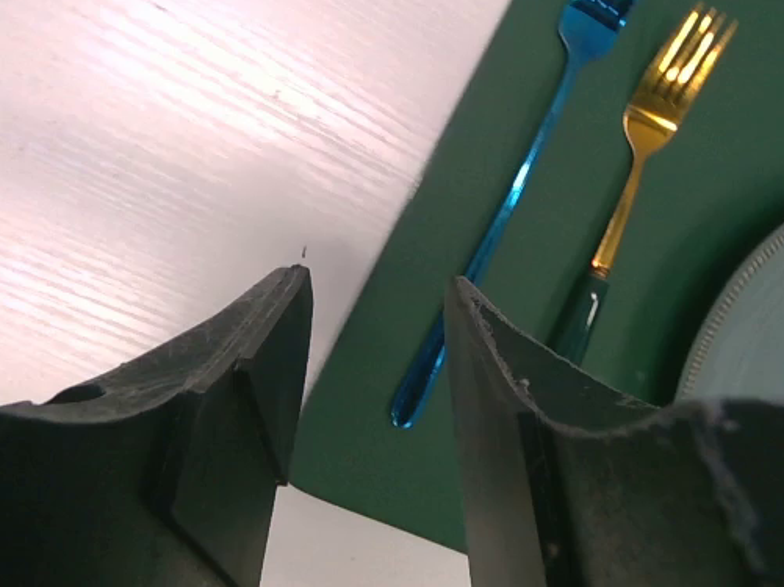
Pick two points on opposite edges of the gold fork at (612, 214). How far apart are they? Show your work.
Actual size ≈ 14.6 cm
Opposite edges: (554, 339), (708, 10)
Size in pixels = √((708 - 554)² + (339 - 10)²) = 363 px
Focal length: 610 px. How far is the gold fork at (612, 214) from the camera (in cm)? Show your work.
Depth = focal length × actual size / size in pixels = 610 × 14.6 / 363 = 24.5 cm
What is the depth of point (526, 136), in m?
0.237
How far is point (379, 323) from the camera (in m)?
0.232
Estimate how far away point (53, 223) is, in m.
0.206
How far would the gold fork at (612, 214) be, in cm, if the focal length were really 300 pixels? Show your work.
Depth = focal length × actual size / size in pixels = 300 × 14.6 / 363 = 12.1 cm
